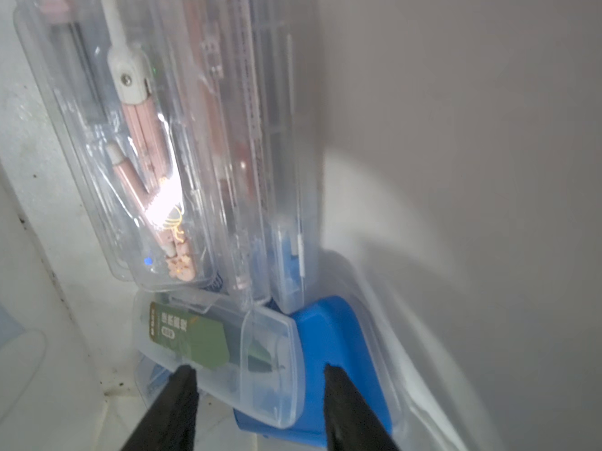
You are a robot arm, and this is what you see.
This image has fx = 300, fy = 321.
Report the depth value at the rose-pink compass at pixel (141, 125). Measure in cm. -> 11.0 cm
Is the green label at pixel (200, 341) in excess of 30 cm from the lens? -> no
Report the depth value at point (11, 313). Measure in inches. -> 5.3 in
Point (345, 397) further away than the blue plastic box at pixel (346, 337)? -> no
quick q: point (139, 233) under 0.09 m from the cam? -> no
